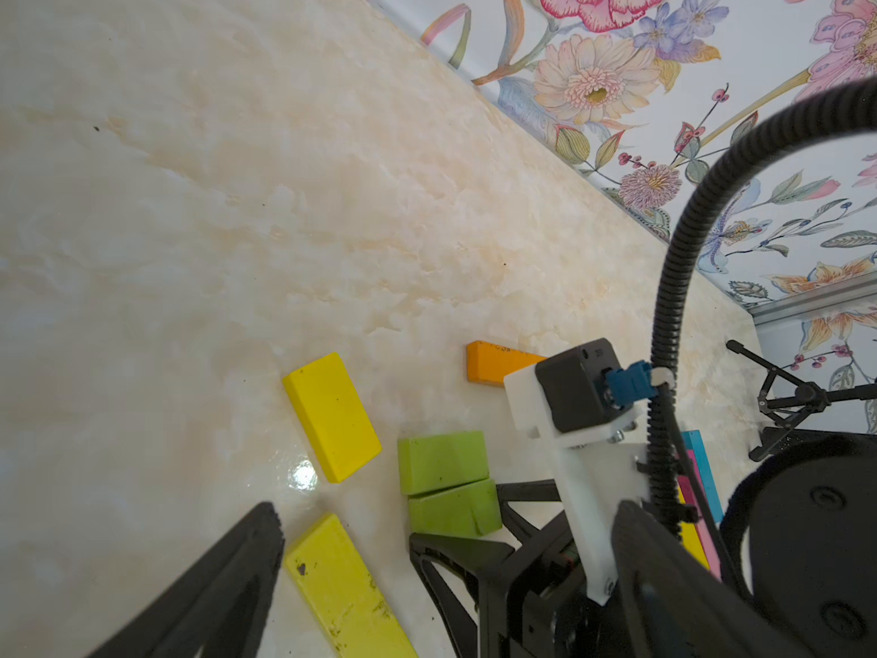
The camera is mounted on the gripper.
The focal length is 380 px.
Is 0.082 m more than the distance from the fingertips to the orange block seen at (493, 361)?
No

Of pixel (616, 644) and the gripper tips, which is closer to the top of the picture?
The gripper tips

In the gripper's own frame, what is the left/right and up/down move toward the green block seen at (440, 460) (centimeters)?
left 0.5, then down 9.8

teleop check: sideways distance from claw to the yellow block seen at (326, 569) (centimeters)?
left 5.9

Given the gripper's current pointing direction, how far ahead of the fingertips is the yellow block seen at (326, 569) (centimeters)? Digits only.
4.9

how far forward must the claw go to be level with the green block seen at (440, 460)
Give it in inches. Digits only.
4.3

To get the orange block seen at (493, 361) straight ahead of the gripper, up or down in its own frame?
down

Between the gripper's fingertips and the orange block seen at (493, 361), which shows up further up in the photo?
The orange block seen at (493, 361)

